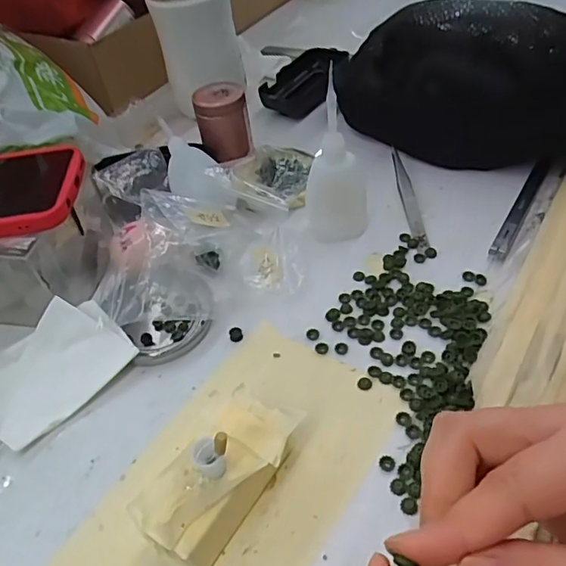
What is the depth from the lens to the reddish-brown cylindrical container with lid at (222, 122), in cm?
46.5
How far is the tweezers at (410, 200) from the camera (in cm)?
42.5
